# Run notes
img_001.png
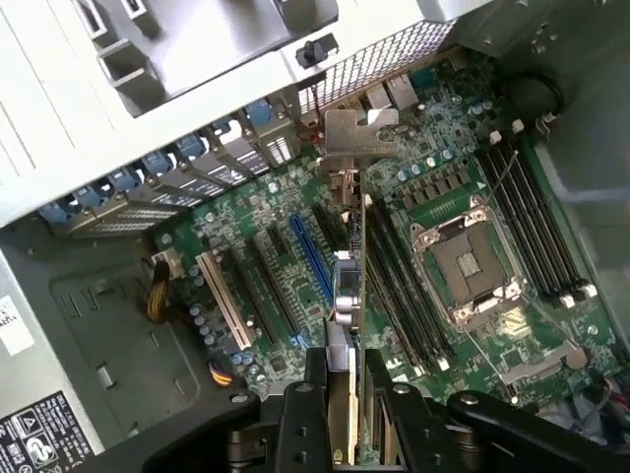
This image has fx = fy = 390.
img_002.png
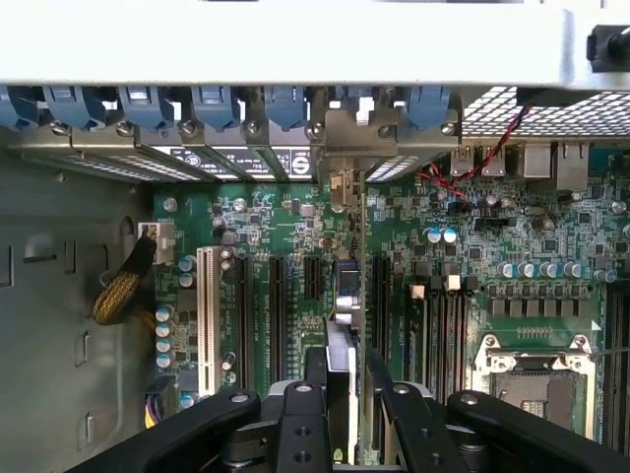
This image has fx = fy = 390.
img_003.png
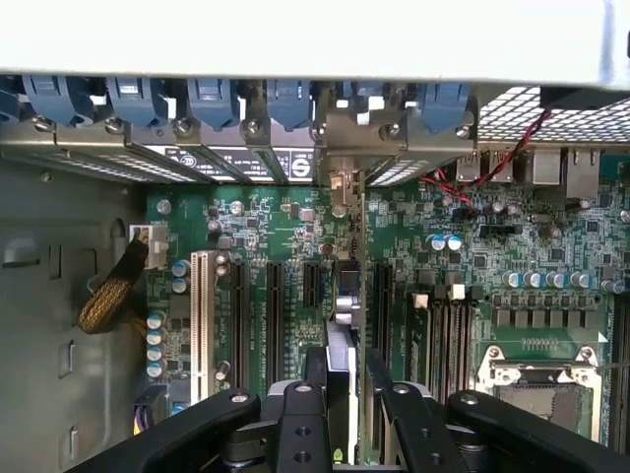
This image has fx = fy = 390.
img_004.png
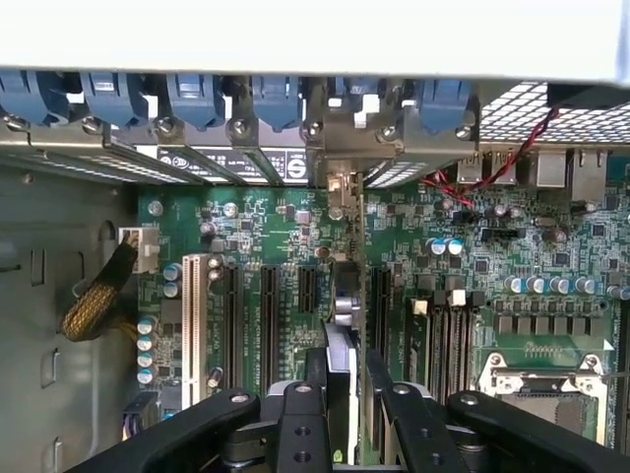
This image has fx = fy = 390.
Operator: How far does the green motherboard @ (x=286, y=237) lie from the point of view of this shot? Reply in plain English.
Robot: I'd estimate 216 mm.
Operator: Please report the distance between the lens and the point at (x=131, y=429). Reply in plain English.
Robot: Around 190 mm.
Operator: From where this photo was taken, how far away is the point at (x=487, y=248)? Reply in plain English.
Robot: I'd estimate 217 mm.
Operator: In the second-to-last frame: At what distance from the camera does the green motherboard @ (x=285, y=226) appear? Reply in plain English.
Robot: Looks like 223 mm.
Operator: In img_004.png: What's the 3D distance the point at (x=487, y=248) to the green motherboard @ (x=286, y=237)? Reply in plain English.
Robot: 113 mm
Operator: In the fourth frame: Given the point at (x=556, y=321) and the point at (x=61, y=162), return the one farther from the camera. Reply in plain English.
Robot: I think the point at (x=556, y=321).
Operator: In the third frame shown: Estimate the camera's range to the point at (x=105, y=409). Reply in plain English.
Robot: The point at (x=105, y=409) sits about 193 mm away.
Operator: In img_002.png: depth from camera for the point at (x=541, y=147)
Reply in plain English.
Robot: It's roughly 201 mm from the lens.
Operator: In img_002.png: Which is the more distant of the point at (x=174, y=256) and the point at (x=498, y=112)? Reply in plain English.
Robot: The point at (x=174, y=256) is deeper.
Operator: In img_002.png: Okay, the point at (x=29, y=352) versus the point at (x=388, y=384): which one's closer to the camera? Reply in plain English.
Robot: The point at (x=388, y=384) is closest.
